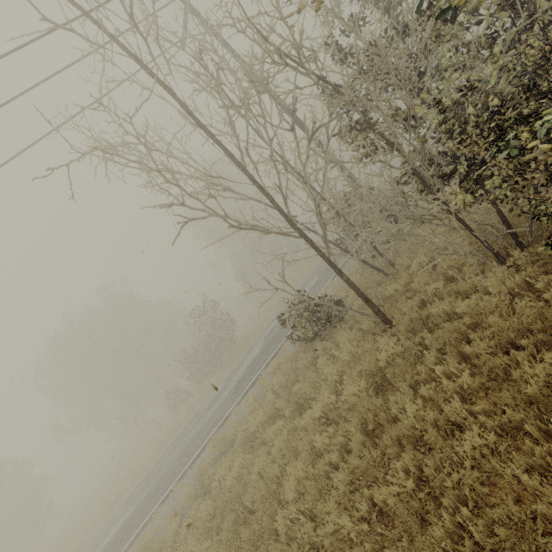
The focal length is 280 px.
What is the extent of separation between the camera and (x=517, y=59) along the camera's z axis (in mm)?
4523

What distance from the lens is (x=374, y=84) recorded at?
14.4 ft

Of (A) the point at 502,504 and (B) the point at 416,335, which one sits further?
(B) the point at 416,335

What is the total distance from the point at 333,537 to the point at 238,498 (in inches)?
140

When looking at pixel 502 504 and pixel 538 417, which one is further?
pixel 538 417

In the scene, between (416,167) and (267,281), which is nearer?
(416,167)

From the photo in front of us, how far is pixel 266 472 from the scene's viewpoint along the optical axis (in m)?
6.80

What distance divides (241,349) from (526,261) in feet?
66.6

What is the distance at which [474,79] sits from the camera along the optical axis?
4.66 meters

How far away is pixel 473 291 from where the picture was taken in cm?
569

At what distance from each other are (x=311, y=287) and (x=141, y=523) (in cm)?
1365

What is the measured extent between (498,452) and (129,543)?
13.4 metres

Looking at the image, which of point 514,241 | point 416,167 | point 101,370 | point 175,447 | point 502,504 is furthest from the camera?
point 101,370

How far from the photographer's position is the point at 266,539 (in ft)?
15.9

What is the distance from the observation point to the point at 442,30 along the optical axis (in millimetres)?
4547

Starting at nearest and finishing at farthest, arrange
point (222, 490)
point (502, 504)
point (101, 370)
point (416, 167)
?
point (502, 504)
point (416, 167)
point (222, 490)
point (101, 370)

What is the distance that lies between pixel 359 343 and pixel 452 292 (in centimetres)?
262

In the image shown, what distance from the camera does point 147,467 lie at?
1823cm

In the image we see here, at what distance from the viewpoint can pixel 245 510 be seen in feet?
22.2

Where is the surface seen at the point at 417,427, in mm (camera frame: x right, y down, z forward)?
(2052, 2202, 4016)

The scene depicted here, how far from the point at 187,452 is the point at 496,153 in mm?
15154

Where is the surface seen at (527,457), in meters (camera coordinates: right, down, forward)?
(2.85, 2.06, 3.13)
